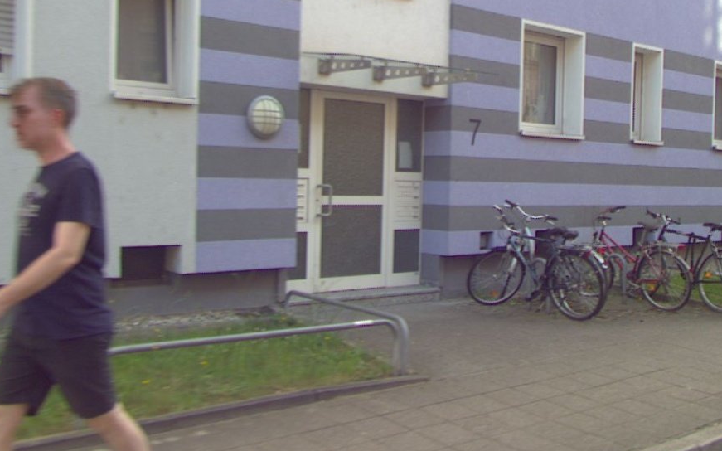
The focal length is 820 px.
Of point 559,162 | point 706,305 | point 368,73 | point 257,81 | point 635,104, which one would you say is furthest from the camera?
point 635,104

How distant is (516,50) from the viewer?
9.89 meters

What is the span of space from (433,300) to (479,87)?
2.47m

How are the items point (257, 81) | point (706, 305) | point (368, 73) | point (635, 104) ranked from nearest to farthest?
point (257, 81) → point (368, 73) → point (706, 305) → point (635, 104)

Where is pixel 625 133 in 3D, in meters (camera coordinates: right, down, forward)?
(3.70, -1.23, 11.37)

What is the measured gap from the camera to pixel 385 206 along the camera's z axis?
939cm

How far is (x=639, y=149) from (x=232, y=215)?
657cm

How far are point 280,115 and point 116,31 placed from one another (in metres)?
1.65

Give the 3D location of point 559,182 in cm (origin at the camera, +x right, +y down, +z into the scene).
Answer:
(257, -53, 1058)

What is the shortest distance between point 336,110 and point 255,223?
69.6 inches

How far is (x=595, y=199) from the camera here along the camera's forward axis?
11.1 meters

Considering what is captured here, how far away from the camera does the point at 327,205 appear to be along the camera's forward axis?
890 centimetres

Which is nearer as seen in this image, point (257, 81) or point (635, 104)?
point (257, 81)

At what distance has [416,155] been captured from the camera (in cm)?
969

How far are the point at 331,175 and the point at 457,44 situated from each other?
2.09 meters

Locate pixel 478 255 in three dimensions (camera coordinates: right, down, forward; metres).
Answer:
(1.37, 0.33, 9.50)

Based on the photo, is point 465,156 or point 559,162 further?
point 559,162

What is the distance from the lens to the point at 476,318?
8.14m

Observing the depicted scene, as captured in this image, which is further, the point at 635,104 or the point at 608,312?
the point at 635,104

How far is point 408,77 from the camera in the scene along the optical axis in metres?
9.00

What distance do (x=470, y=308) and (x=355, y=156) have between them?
2.04m

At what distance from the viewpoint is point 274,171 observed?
7916mm

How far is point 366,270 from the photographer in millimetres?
9246
